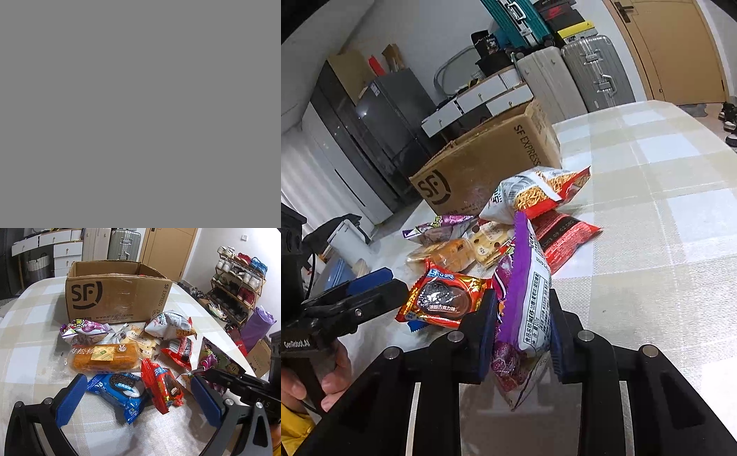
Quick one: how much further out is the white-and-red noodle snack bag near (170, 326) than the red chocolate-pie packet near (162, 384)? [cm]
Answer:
7.0
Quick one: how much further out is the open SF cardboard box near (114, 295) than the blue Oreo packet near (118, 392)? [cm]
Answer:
6.4
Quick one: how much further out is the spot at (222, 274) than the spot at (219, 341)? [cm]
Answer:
125.4
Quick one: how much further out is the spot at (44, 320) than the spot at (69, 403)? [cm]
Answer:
15.0
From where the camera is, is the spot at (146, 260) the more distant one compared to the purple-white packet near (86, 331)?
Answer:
Yes
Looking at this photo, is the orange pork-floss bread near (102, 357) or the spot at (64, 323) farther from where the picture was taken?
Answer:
spot at (64, 323)
